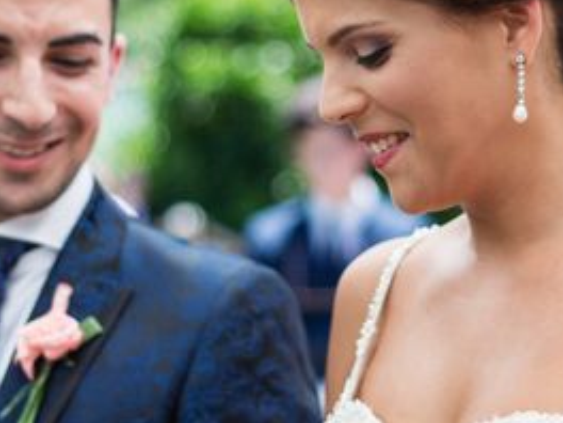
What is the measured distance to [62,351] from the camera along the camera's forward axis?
2.49 meters

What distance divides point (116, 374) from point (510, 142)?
0.70 m

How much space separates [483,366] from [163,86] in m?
12.8

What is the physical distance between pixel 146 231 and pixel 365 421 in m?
0.57

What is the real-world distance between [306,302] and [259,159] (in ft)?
25.7

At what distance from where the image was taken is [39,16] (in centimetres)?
258

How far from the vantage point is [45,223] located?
2.66m

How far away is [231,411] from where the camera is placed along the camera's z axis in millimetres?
2488

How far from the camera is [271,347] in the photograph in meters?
2.54

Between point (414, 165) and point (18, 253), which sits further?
point (18, 253)

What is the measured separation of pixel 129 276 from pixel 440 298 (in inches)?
19.5

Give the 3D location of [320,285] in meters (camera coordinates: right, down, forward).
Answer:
(0.15, 0.28, 6.71)

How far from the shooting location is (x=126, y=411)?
2.48 m

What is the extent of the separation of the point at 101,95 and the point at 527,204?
2.42ft

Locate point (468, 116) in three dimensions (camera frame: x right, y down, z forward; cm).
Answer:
(23, -12, 213)

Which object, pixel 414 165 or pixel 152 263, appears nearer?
pixel 414 165

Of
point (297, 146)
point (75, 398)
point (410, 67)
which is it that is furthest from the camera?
point (297, 146)

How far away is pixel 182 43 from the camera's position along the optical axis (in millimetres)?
15143

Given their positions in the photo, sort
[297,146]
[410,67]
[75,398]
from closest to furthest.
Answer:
[410,67] < [75,398] < [297,146]

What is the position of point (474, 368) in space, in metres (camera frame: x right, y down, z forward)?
(0.25, 0.20, 2.26)

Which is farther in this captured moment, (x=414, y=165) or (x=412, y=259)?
(x=412, y=259)

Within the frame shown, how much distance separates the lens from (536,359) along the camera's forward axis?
218 cm

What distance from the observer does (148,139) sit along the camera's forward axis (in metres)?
15.2
